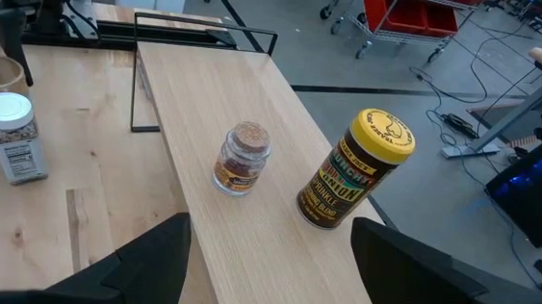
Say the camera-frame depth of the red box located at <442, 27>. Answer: Its depth is about 308.4 centimetres.
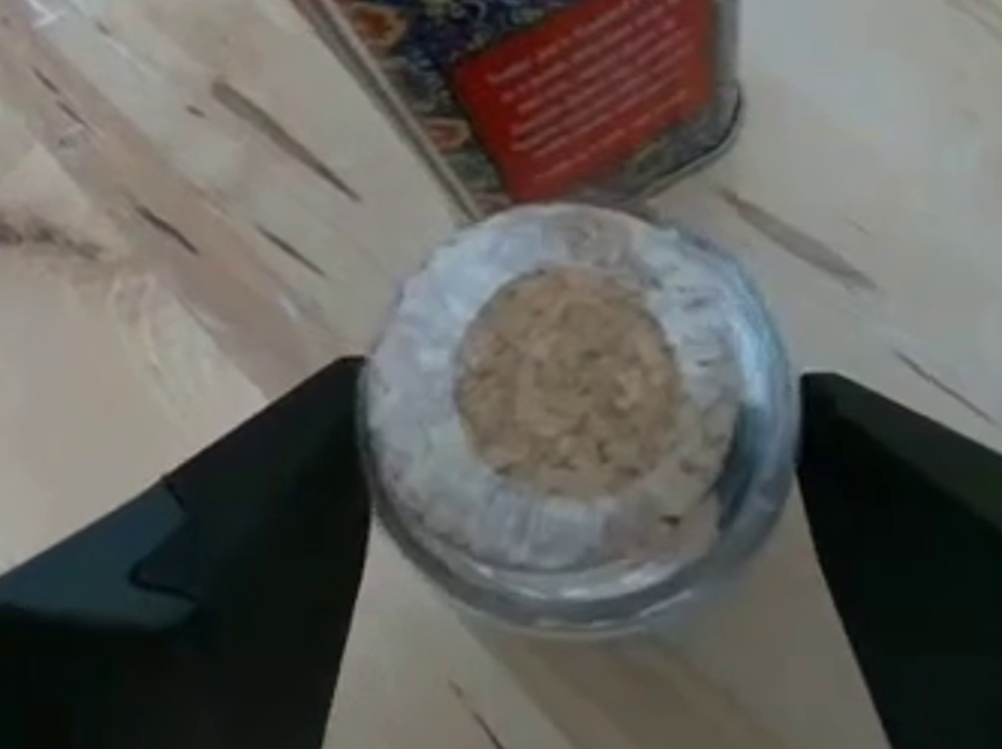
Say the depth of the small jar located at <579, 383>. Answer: Its depth is about 8.9 centimetres.
